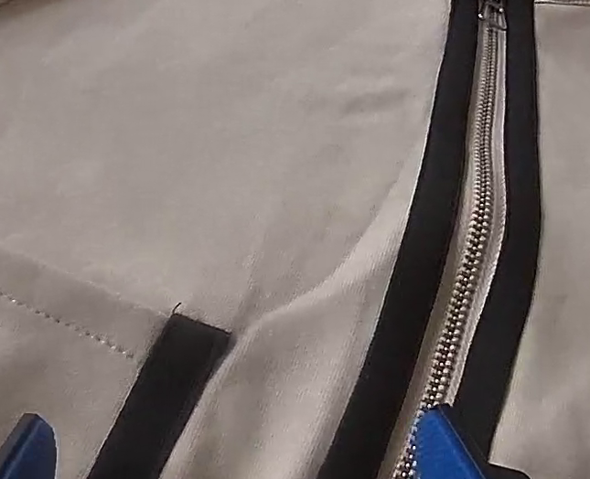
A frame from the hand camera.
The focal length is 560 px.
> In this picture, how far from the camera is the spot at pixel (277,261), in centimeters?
15.4 cm
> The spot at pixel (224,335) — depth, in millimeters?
142 mm
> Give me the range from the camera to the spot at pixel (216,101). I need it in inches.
7.1 in
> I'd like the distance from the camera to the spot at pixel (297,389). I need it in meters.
0.137 m
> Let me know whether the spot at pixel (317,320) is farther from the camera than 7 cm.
yes
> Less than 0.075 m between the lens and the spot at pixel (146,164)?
no
